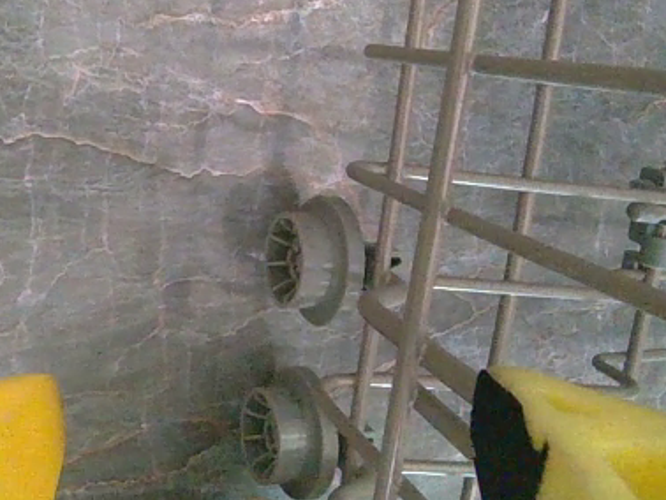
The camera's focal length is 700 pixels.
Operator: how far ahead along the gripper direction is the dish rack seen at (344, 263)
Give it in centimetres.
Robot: 7.4 cm
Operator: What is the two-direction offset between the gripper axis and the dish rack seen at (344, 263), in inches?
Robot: 0.8 in right, 1.1 in down
